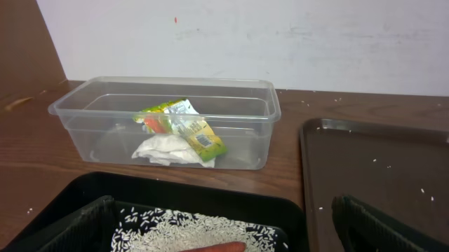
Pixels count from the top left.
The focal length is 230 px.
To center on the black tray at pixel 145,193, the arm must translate left.
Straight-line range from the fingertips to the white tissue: 25.2cm.
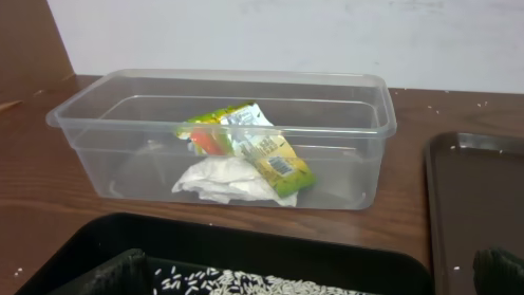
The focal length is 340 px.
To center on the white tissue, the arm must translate left.
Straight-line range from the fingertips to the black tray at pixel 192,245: 21.6cm.
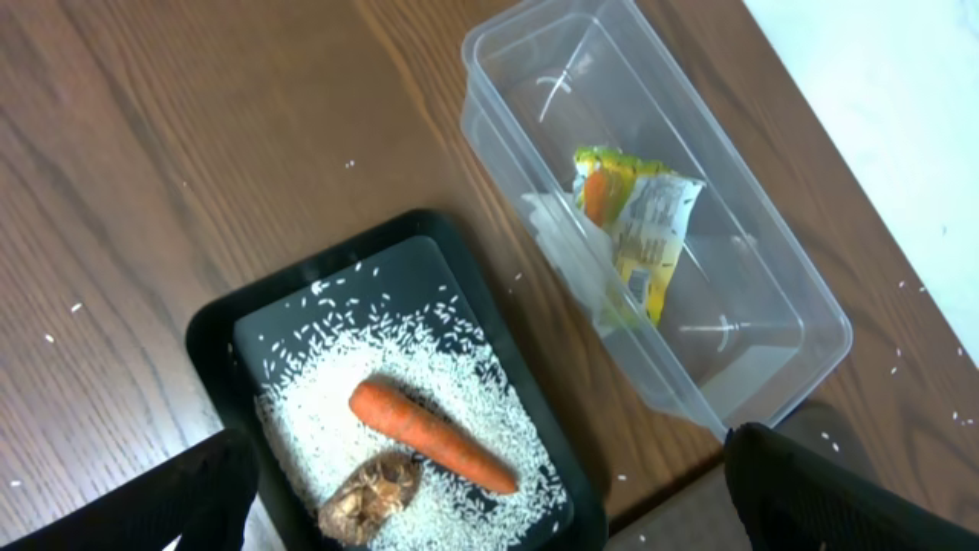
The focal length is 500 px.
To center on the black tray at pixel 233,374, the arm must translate left.
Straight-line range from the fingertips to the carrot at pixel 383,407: 25.2cm.
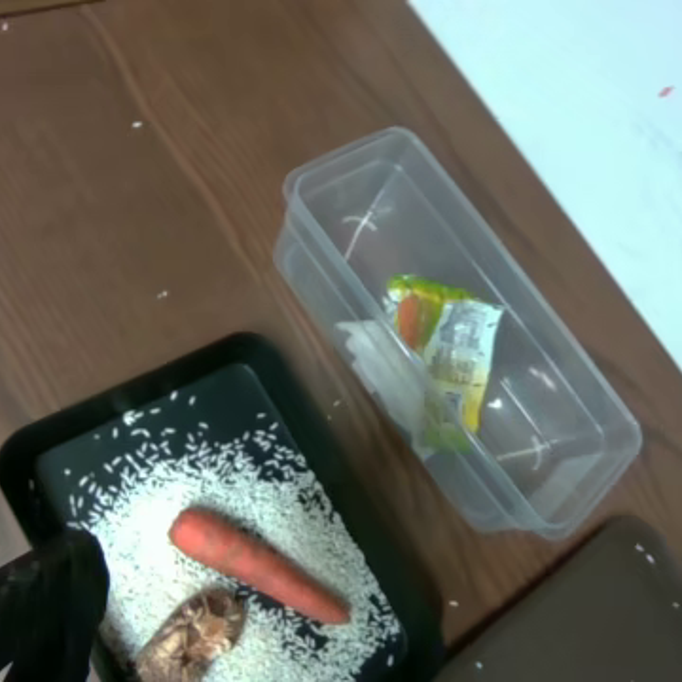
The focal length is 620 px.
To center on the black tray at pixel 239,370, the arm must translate left.
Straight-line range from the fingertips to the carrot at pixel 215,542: 33.2cm.
